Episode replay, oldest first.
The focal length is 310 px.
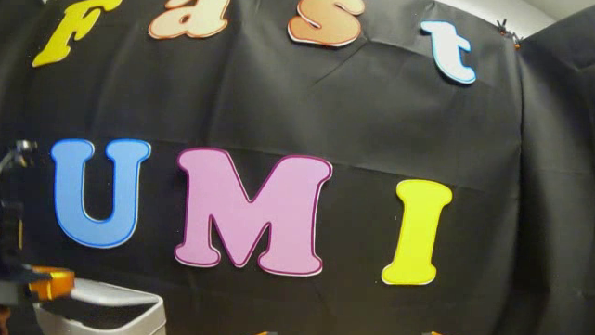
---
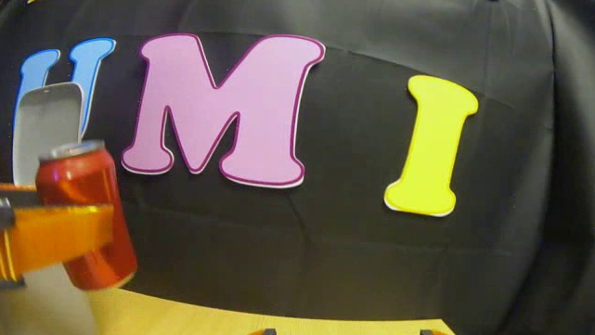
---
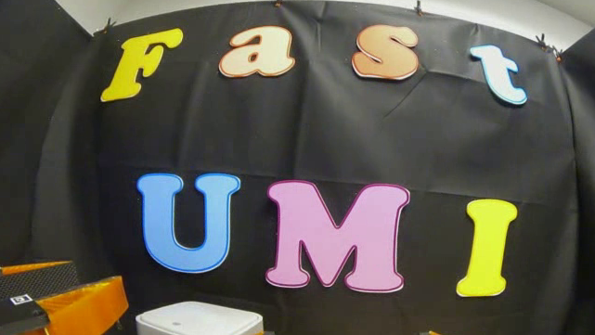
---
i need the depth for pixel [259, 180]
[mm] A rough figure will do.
About 756 mm.

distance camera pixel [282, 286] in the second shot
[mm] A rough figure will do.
It's about 562 mm away.

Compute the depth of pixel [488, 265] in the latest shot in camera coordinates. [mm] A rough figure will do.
Roughly 620 mm from the viewpoint.

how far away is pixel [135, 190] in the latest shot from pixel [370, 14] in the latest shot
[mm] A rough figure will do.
~984 mm

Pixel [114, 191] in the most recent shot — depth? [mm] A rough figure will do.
About 774 mm.

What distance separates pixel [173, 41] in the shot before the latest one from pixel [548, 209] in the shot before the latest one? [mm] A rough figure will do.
Estimated: 923 mm.

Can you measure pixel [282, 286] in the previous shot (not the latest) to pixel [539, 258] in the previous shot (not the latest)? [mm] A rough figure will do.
They're about 631 mm apart.

